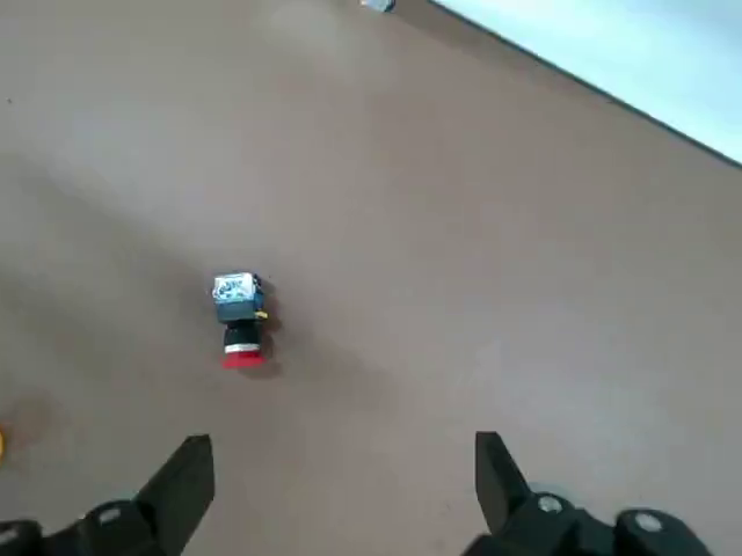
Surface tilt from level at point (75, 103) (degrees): 0°
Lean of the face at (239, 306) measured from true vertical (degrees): 85°
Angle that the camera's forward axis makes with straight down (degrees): 9°
